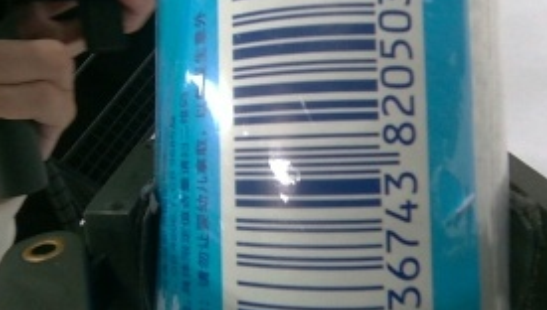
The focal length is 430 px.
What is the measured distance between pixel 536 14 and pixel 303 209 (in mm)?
268

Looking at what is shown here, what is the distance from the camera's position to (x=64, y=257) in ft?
0.210

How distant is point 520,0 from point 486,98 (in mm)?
258

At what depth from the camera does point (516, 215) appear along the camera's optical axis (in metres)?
0.071

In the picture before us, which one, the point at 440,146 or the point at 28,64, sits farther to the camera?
the point at 28,64

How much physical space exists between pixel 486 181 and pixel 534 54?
0.223 meters

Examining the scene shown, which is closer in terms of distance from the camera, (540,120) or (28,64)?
(28,64)

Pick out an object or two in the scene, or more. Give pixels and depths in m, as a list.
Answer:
- white barcode label [315,148]: 0.055 m
- tube [335,249]: 0.055 m

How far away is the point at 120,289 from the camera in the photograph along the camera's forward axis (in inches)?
2.72

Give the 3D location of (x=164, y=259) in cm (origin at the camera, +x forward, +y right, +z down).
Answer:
(6.8, -1.7, 1.6)

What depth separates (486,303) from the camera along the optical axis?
6.1 cm

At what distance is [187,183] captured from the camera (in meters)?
0.063

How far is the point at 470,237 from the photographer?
59mm

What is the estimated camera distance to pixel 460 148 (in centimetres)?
5.8

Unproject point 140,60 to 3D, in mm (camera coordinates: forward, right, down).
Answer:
(476, -147, -105)

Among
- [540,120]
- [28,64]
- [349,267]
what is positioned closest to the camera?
[349,267]

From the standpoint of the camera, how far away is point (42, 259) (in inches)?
2.55
